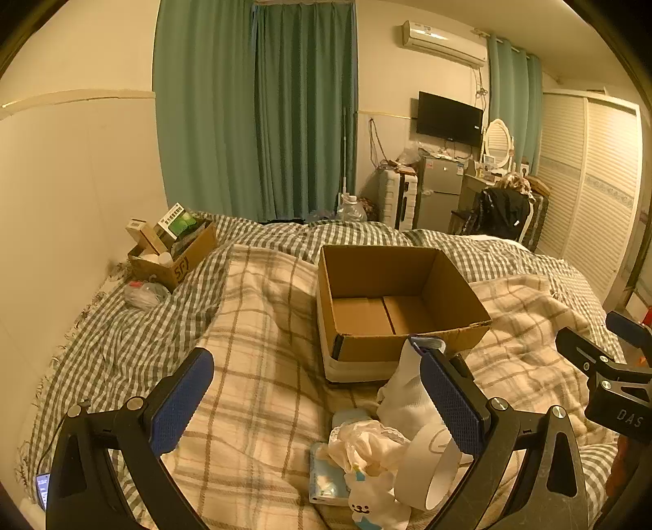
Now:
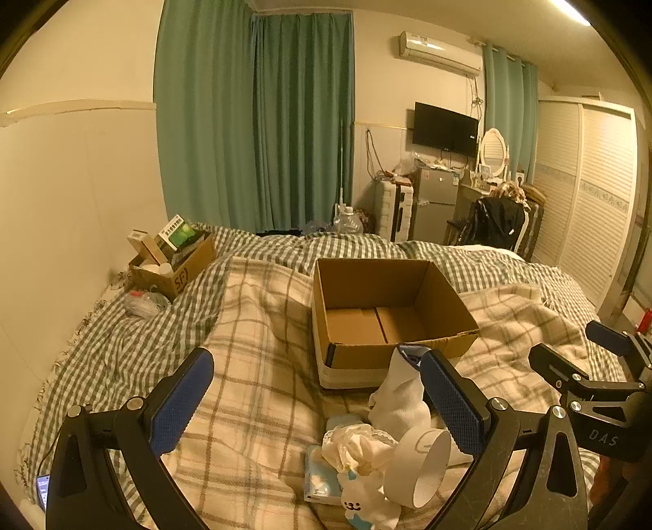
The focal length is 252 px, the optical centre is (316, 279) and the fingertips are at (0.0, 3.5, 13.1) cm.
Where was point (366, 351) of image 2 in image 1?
[375, 342]
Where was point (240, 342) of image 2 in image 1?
[241, 333]
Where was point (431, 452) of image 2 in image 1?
[445, 452]
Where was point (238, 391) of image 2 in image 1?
[239, 385]
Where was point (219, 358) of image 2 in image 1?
[219, 350]
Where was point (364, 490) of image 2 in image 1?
[373, 492]
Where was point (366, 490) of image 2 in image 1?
[375, 492]
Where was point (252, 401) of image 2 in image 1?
[254, 396]
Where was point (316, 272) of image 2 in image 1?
[320, 260]
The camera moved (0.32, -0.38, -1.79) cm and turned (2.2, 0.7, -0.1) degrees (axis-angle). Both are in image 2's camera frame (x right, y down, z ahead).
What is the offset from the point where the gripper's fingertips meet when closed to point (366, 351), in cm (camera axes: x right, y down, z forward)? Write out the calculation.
Match in image 1: (375, 342)
Lens distortion: small
Without the rotation = (375, 342) rotated by (-2.2, -0.7, 0.1) degrees = (372, 352)
Parallax in x = 372 - 366 = 6 px, too small to triangulate
Depth by eye ≈ 26.8 cm
Right of the camera ≈ 5.5 cm
Down from the camera ≈ 8.0 cm
From the fingertips = (right, down, depth) - fingertips = (5.5, 8.0, 26.8) - (0.0, 3.5, 13.1) = (5.5, 4.5, 13.7) cm
Between the fingers? no
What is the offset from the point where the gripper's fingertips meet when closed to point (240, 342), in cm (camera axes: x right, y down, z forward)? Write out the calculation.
Match in image 1: (241, 333)
Lens distortion: small
Without the rotation = (241, 333) rotated by (-2.2, -0.7, 0.1) degrees = (237, 343)
Parallax in x = 237 - 240 = -3 px, too small to triangulate
Depth by eye ≈ 33.0 cm
Right of the camera ≈ -10.6 cm
Down from the camera ≈ 8.7 cm
From the fingertips = (right, down, depth) - fingertips = (-10.6, 8.7, 33.0) - (0.0, 3.5, 13.1) = (-10.6, 5.2, 19.9) cm
Between the fingers? no
